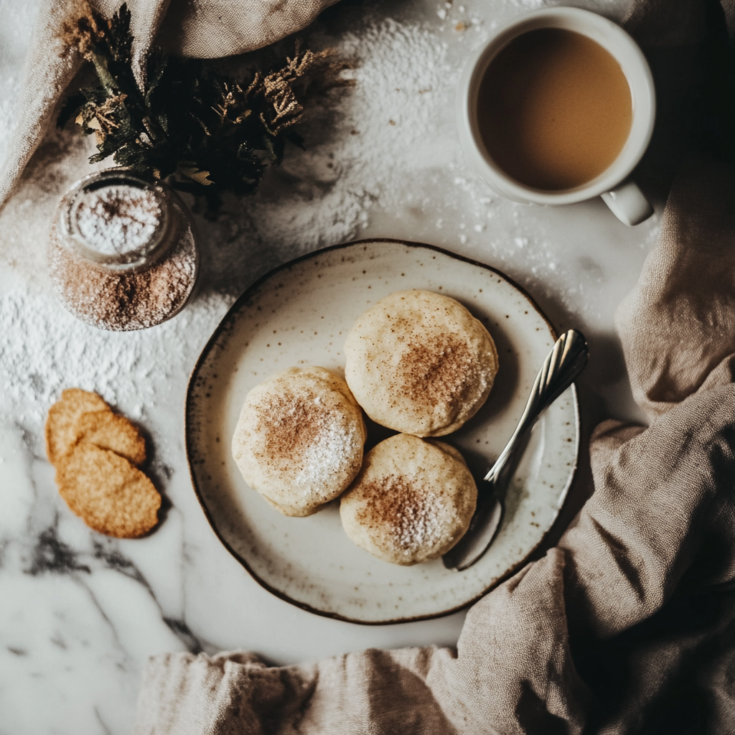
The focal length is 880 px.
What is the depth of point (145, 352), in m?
0.481
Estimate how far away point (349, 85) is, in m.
0.468
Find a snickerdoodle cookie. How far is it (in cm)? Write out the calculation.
Pixel: (420, 362)
Edges: (347, 336), (489, 389)
Size in pixels = √((489 − 347)² + (389 − 336)²) = 152 px
True size ≈ 7.7 cm
Depth = focal length × true size ÷ size in pixels = 880 × 7.7 ÷ 152 = 44.6 cm
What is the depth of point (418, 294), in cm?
45.6
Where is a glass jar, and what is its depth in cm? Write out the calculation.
Pixel: (122, 252)
Edges: (100, 173), (144, 329)
Size in pixels = √((144 − 100)² + (329 − 173)²) = 162 px
True size ≈ 7.9 cm
Depth = focal length × true size ÷ size in pixels = 880 × 7.9 ÷ 162 = 42.9 cm
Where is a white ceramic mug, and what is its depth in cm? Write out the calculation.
Pixel: (628, 154)
Edges: (501, 29), (647, 217)
Size in pixels = √((647 − 501)² + (217 − 29)²) = 238 px
True size ≈ 11.3 cm
Depth = focal length × true size ÷ size in pixels = 880 × 11.3 ÷ 238 = 41.8 cm
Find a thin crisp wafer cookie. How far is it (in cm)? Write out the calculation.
Pixel: (108, 492)
Edges: (62, 458), (153, 525)
Size in pixels = √((153 − 62)² + (525 − 458)²) = 113 px
True size ≈ 6.2 cm
Depth = focal length × true size ÷ size in pixels = 880 × 6.2 ÷ 113 = 48.3 cm
